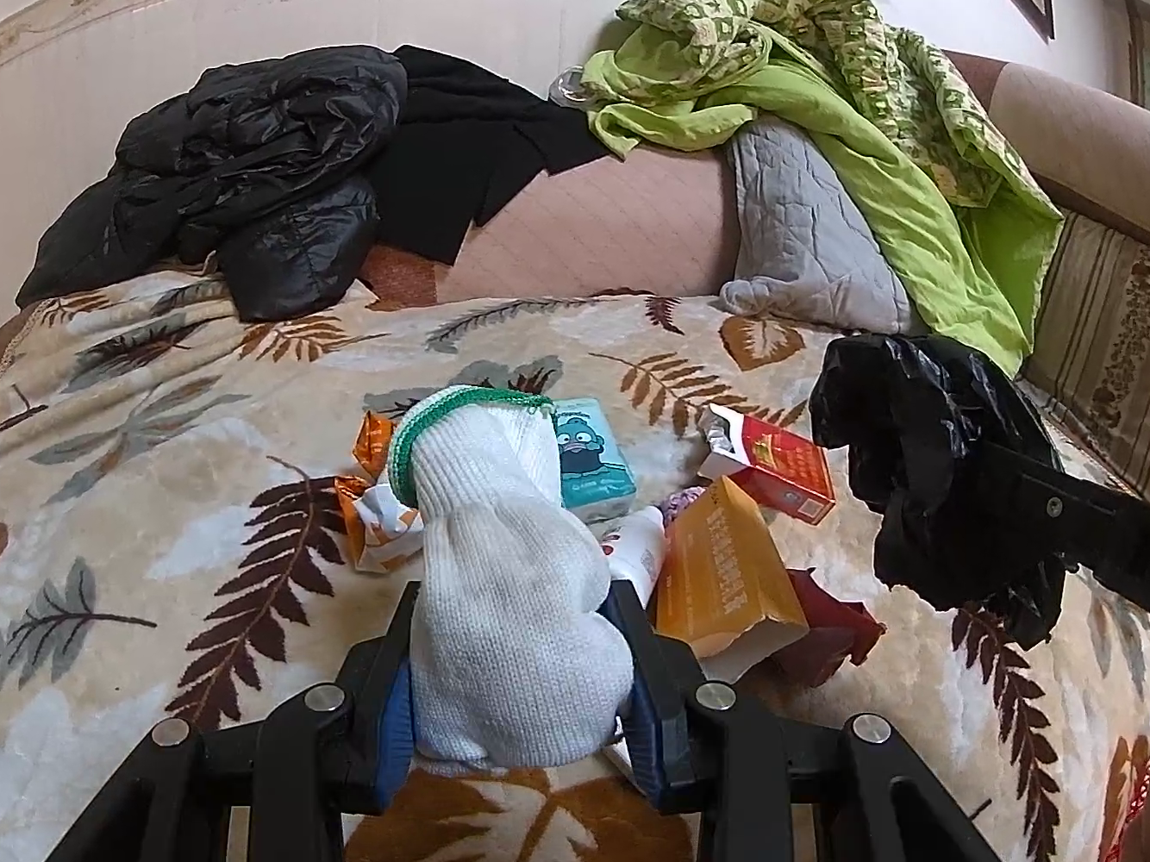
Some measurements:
<question>If an outpainting tool extended the scene outward past the dark red wrapper, away from the white knit glove, which border would grow, right or left?
a: right
b: left</question>
<answer>a</answer>
<question>A curtain is lowered over the photo from its top edge. Which of the teal tissue pack or the dark red wrapper gets covered first?
a: the teal tissue pack
b: the dark red wrapper</question>
<answer>a</answer>
<question>Starting at the middle of the photo, does the path to the dark red wrapper head away from or towards the left border?
a: towards
b: away from</question>
<answer>b</answer>
<question>Suppose both were swapped for identical balls at the same spots. Which ball would appear tinier, the dark red wrapper or the teal tissue pack?
a: the teal tissue pack
b: the dark red wrapper</question>
<answer>a</answer>
<question>A crop window starts centred on the image; to move it farther from the red cigarette box at (x=772, y=466), should it slide left or right?
a: left
b: right</question>
<answer>a</answer>
